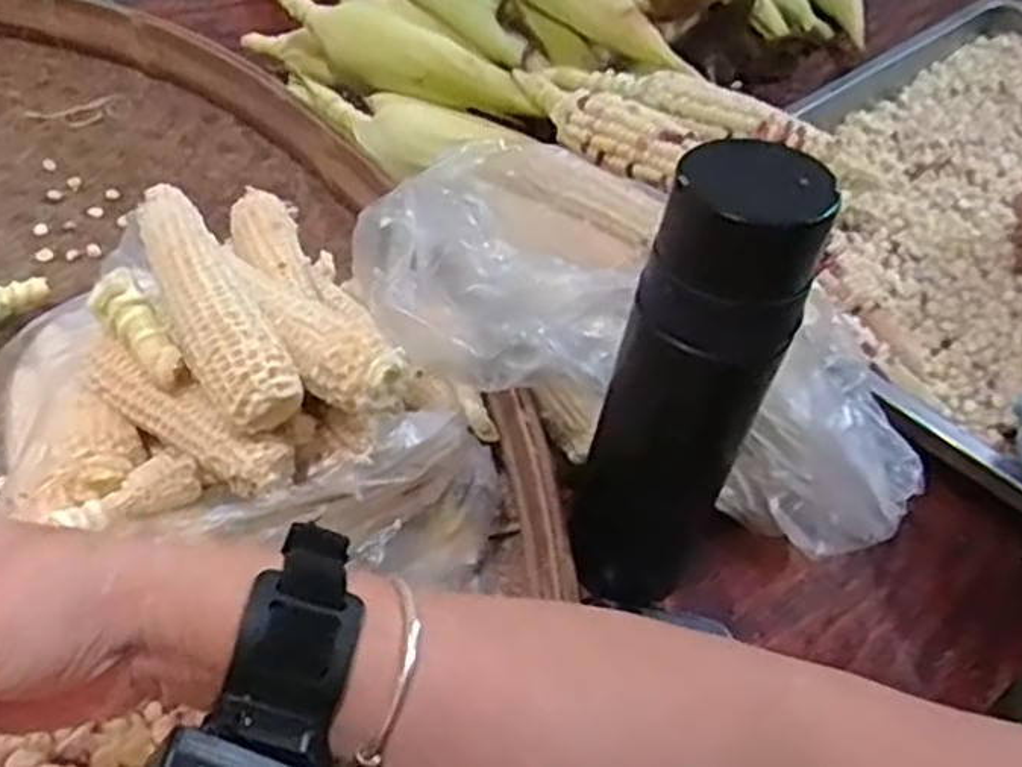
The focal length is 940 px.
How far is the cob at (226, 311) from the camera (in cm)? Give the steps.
Edges: (140, 204), (280, 426)
Actual span ≈ 11.8 cm
Span in the image = sqrt((280 - 140)^2 + (426 - 204)^2) = 262 px
Depth = focal length * actual span / span in the image = 940 * 11.8 / 262 = 42.3 cm
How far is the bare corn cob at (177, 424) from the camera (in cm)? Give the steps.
Edges: (87, 357), (291, 478)
Actual span ≈ 10.4 cm
Span in the image = sqrt((291 - 87)^2 + (478 - 357)^2) = 237 px
Depth = focal length * actual span / span in the image = 940 * 10.4 / 237 = 41.2 cm
